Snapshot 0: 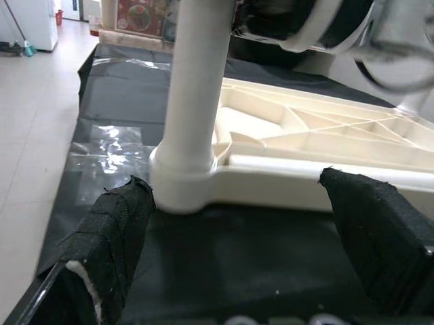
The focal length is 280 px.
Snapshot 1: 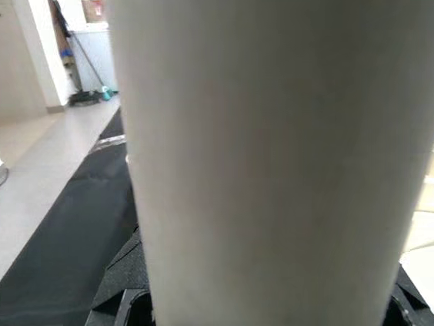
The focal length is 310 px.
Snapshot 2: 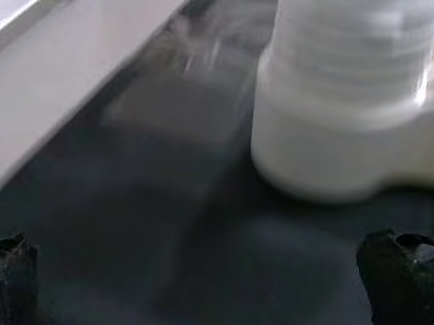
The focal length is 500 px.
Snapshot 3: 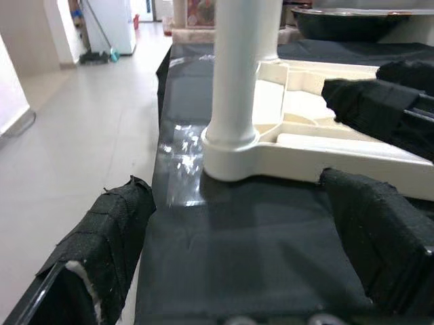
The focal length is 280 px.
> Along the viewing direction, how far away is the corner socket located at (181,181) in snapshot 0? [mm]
~214 millimeters
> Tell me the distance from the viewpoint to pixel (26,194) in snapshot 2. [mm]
~180 millimeters
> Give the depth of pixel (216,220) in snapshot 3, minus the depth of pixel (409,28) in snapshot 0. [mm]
62 millimeters
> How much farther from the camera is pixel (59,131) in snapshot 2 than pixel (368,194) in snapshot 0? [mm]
129 millimeters
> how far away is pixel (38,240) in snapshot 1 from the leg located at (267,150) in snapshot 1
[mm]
~331 millimeters
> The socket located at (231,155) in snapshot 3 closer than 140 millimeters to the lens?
no
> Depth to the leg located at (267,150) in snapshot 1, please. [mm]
~43 millimeters
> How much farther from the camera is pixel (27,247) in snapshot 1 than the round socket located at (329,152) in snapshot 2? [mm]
132 millimeters
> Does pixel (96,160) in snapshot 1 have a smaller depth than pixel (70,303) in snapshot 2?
no
